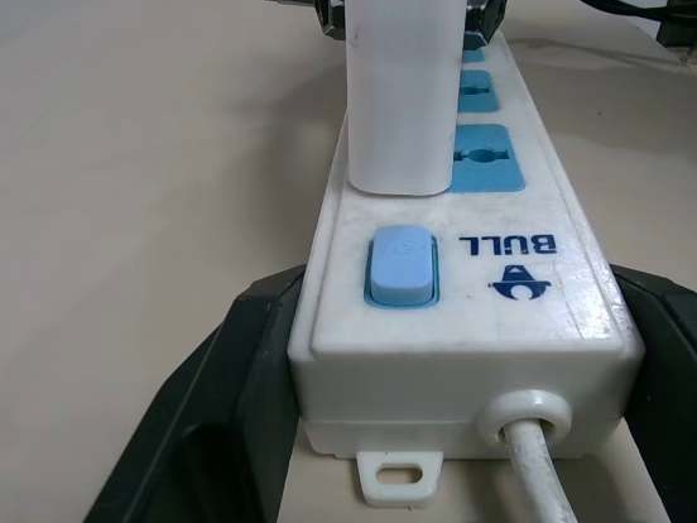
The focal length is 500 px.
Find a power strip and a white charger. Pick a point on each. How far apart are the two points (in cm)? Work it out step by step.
Power strip: at (530, 260), depth ≈ 9.2 cm
White charger: at (400, 70), depth ≈ 9.0 cm
Gap in the image plane ≈ 4.2 cm
Depth gap = 9.2 - 9.0 = 0.2 cm
Total distance = √(gap in the image plane² + depth gap²) = √(4.2² + 0.2²) = 4.2 cm
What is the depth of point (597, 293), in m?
0.085
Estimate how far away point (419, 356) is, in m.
0.077
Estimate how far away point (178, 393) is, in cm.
6.3
